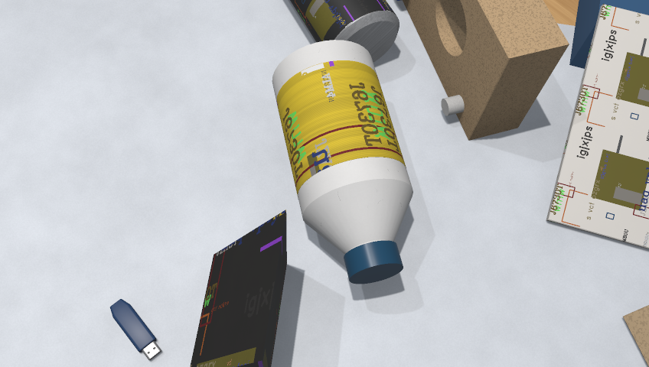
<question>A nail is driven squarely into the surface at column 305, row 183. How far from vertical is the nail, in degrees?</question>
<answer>62</answer>
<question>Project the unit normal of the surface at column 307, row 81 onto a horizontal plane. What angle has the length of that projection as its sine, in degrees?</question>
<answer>29</answer>
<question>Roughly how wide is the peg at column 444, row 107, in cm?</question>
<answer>1</answer>
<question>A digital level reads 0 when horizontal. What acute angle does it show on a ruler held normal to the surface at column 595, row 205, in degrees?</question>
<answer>70</answer>
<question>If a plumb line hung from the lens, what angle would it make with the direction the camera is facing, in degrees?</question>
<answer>27</answer>
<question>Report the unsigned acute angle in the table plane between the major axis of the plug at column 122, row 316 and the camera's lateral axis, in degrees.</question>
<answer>49</answer>
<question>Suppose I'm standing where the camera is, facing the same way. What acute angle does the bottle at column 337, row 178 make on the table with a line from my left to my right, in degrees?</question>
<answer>77</answer>
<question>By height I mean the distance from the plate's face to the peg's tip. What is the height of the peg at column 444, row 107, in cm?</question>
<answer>1</answer>
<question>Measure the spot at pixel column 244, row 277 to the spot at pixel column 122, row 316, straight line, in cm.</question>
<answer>8</answer>
